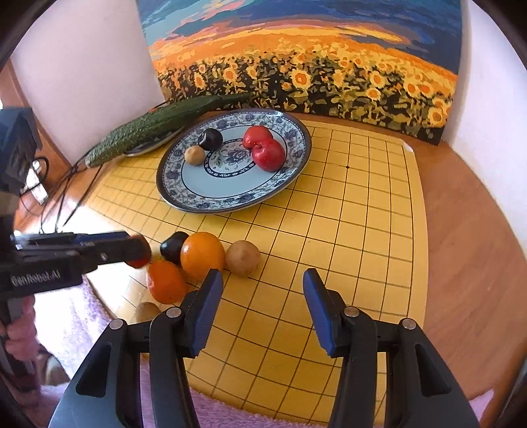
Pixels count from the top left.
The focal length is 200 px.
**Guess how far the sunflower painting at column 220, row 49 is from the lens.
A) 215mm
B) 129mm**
A

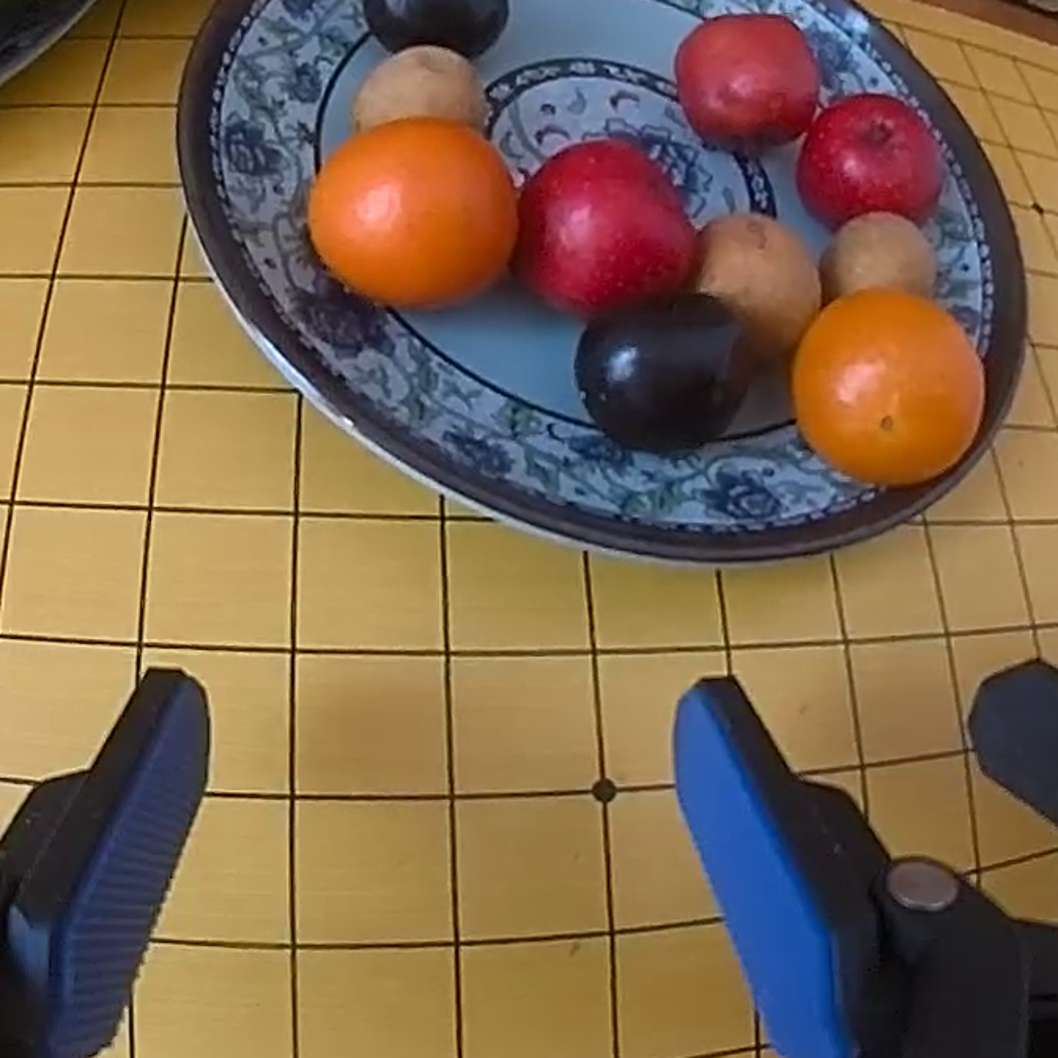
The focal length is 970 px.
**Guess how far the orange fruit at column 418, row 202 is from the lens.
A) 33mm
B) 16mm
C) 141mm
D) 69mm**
C

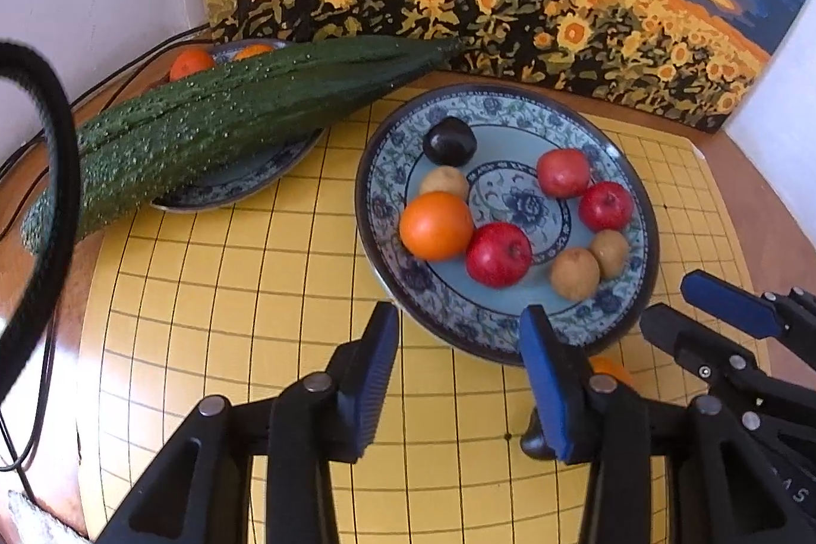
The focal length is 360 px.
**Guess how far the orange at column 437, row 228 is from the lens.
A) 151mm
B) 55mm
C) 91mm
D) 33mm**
A

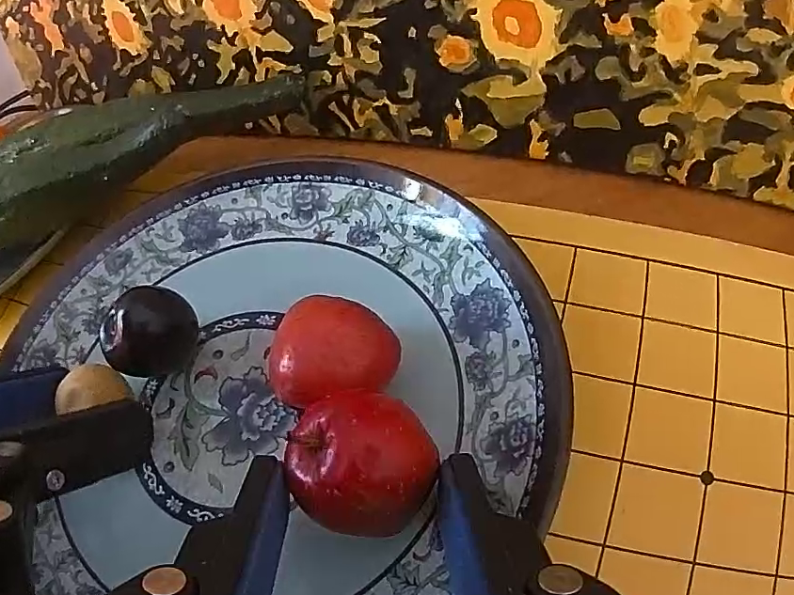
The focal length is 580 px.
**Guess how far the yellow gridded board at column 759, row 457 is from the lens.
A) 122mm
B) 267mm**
A

